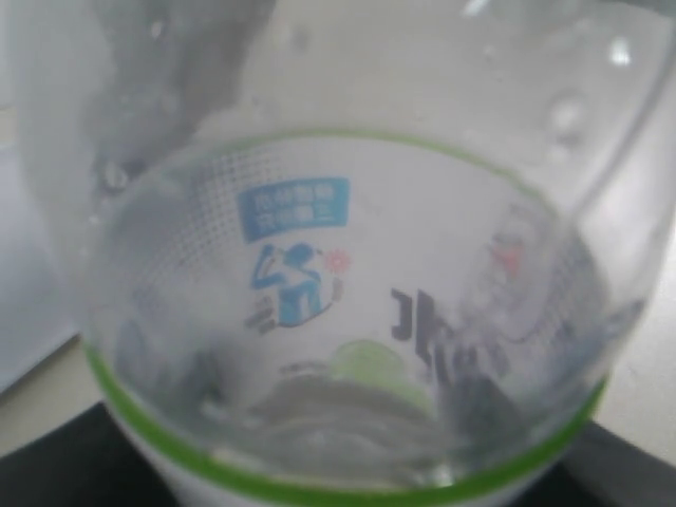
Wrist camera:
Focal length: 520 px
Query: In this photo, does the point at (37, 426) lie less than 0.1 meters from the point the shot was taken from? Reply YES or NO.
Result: NO.
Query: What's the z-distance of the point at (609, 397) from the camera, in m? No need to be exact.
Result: 0.23
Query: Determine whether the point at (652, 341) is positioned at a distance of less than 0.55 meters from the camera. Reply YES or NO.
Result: YES.
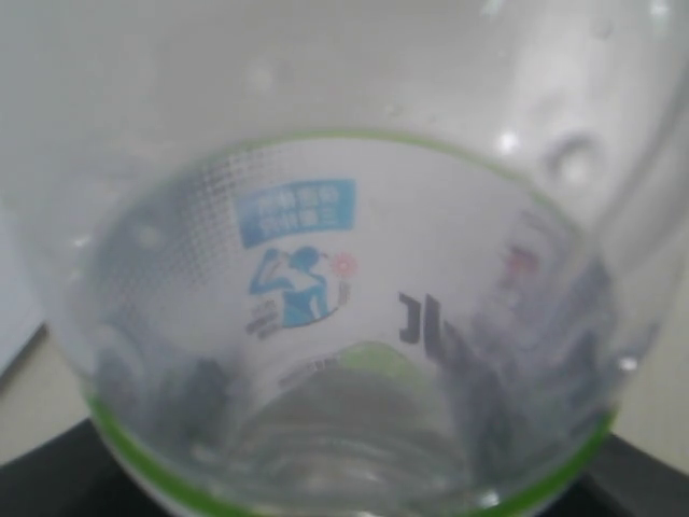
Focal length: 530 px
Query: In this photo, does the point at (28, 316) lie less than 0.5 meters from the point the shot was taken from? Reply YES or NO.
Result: YES.
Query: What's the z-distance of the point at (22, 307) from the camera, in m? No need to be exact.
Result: 0.27
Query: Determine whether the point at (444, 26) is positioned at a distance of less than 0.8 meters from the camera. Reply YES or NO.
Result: YES.
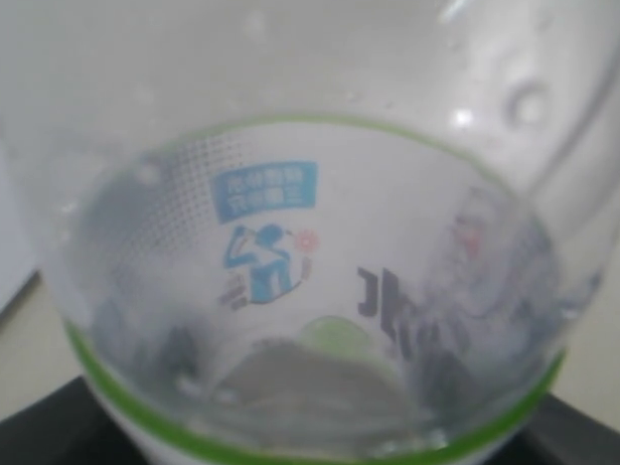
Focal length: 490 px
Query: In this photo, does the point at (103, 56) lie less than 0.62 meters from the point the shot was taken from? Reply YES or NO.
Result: YES.
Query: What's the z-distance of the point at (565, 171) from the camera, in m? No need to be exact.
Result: 0.31
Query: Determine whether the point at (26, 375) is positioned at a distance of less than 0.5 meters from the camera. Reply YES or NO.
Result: YES.
